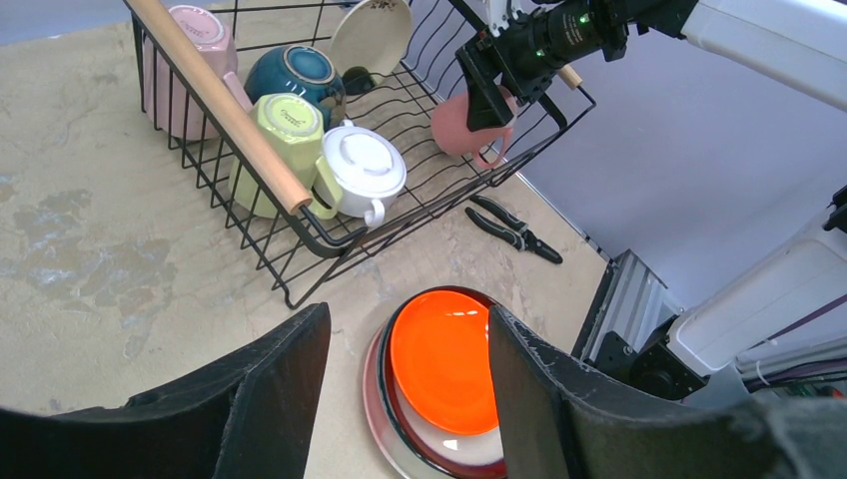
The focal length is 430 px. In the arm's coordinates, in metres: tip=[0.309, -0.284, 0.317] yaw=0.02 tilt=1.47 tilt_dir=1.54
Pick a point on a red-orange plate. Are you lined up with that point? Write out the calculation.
Red-orange plate: pixel (439, 334)
Going straight down, the gripper lands at: (265, 450)
Offset right in the picture ≈ 0.151 m
Offset up in the picture ≈ 0.120 m
Picture right, in the arm's axes = (cos(yaw), sin(yaw)) = (cos(0.02), sin(0.02)) = (1.000, 0.020)
Picture up, in the arm's axes = (-sin(yaw), cos(yaw)) = (-0.020, 1.000)
Move = offset right × picture right + offset up × picture up = 0.151 × (1.000, 0.020) + 0.120 × (-0.020, 1.000) = (0.149, 0.123) m
New position = tip + move = (0.309, -0.284) + (0.149, 0.123) = (0.458, -0.161) m
Distance to move = √(0.149² + 0.123²) = 0.193 m
Lined up (within 0.02 m)? 0.193 ≥ 0.02, so no
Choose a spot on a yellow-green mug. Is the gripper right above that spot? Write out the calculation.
Yellow-green mug: pixel (287, 119)
Going straight down, the gripper lands at: (265, 450)
Offset right in the picture ≈ -0.055 m (measured parallel to the ground, though from here the point appears right of the landing spot)
Offset up in the picture ≈ 0.245 m
Picture right, in the arm's axes = (cos(yaw), sin(yaw)) = (cos(0.02), sin(0.02)) = (1.000, 0.020)
Picture up, in the arm's axes = (-sin(yaw), cos(yaw)) = (-0.020, 1.000)
Move = offset right × picture right + offset up × picture up = -0.055 × (1.000, 0.020) + 0.245 × (-0.020, 1.000) = (-0.060, 0.244) m
New position = tip + move = (0.309, -0.284) + (-0.060, 0.244) = (0.249, -0.040) m
Distance to move = √((-0.060)² + 0.244²) = 0.251 m
Lined up (within 0.02 m)? 0.251 ≥ 0.02, so no
